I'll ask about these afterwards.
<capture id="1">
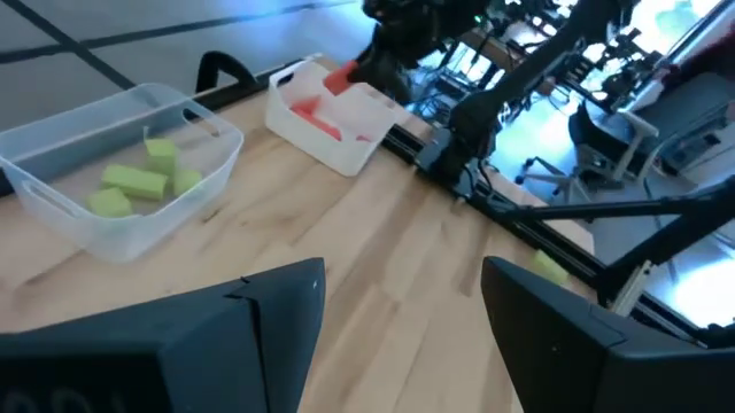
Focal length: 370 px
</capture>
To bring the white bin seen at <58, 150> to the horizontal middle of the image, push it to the right.
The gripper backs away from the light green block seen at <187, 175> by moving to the right.
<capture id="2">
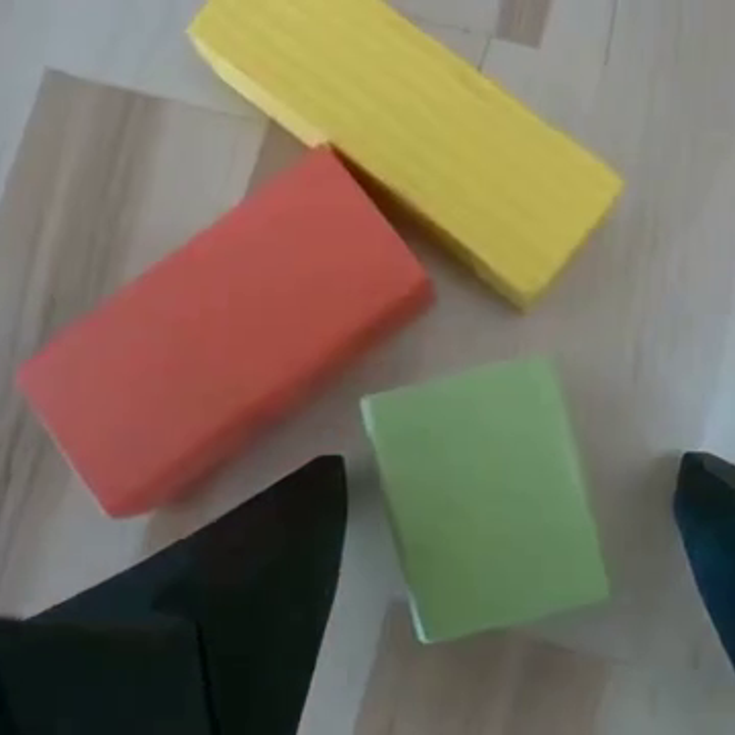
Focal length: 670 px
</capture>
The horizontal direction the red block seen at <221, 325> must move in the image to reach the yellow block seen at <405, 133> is right.
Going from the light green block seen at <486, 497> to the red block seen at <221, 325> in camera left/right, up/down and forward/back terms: 4.0 centimeters left, 2.5 centimeters up and 0.6 centimeters forward.
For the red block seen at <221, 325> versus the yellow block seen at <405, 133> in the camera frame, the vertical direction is down.
